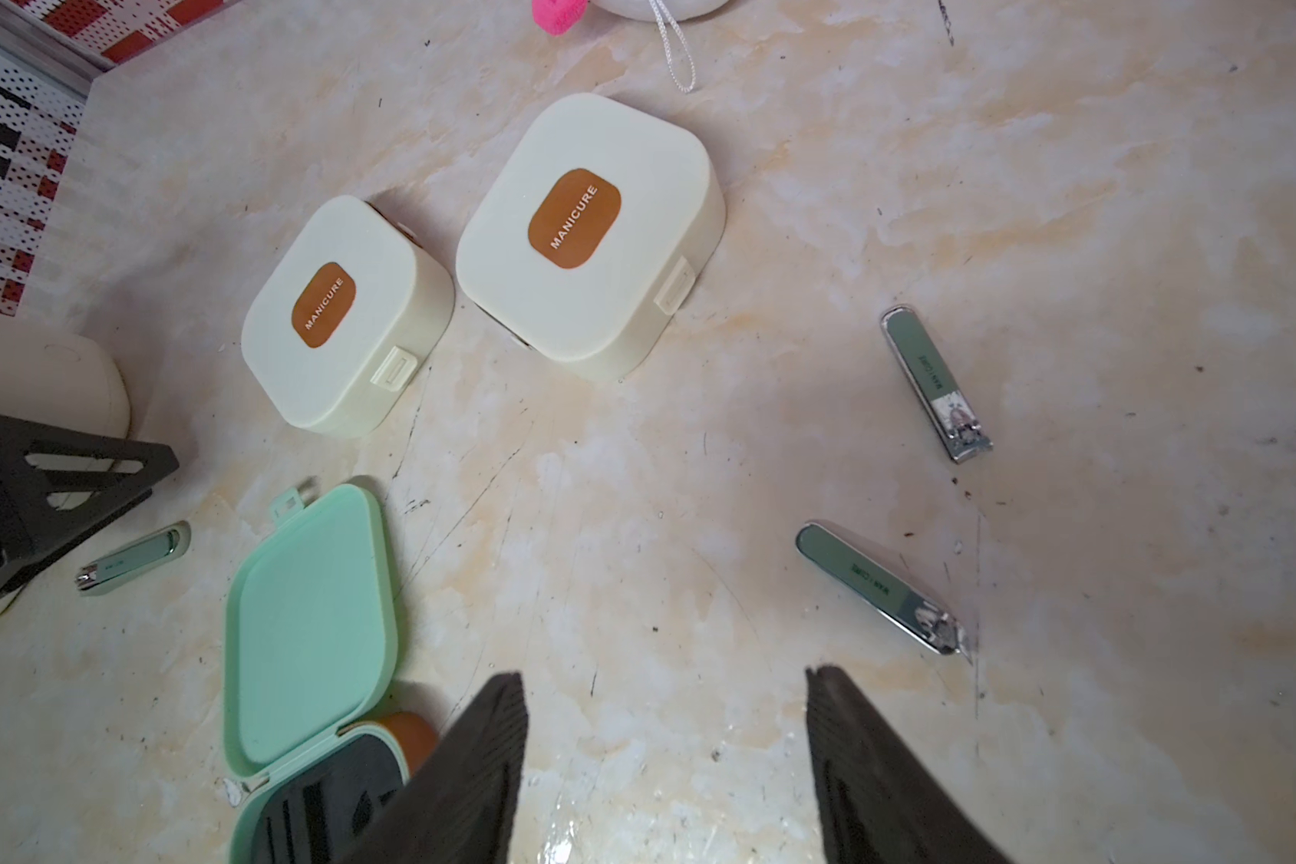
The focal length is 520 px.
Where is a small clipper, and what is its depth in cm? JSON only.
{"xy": [954, 418], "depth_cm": 18.1}
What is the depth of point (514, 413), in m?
0.255
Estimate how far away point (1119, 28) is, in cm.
19.8
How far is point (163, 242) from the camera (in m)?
0.429
